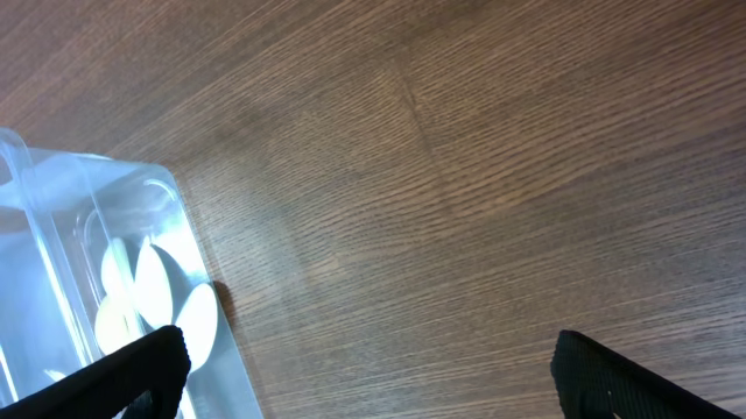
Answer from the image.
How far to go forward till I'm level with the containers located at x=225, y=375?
11.6 centimetres.

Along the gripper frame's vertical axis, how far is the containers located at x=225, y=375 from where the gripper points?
Down by 14.3 centimetres.

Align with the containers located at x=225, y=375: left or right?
Left.

